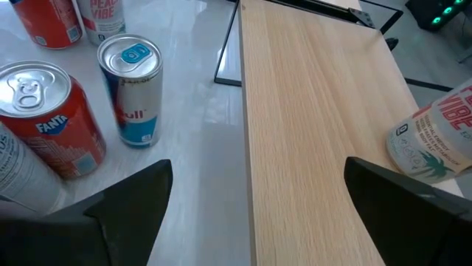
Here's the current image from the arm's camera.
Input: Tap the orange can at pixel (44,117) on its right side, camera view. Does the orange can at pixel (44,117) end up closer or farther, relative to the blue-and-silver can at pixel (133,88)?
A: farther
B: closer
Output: A
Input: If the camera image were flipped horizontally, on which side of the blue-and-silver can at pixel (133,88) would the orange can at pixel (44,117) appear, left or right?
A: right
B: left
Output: A
